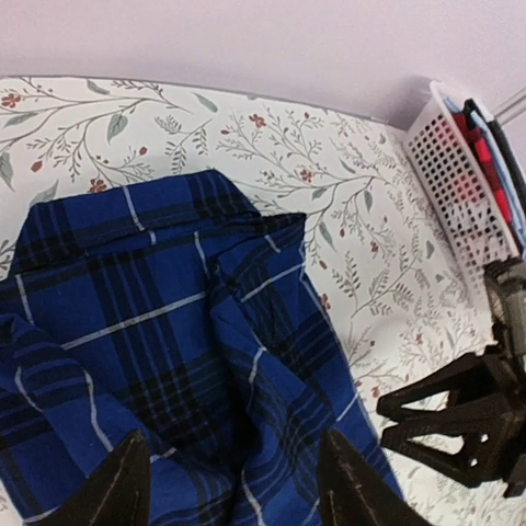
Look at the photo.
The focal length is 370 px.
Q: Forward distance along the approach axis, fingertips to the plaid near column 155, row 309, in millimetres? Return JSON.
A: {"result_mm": 127}
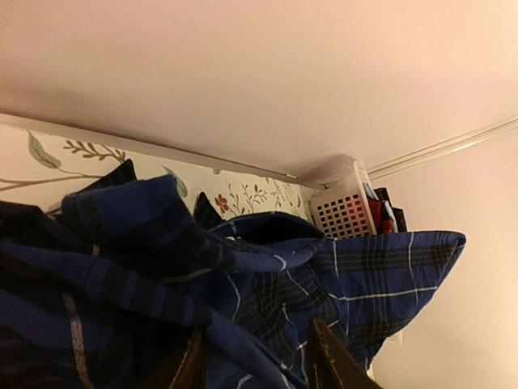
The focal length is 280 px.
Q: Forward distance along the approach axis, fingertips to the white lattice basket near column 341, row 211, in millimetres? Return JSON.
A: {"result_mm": 316}
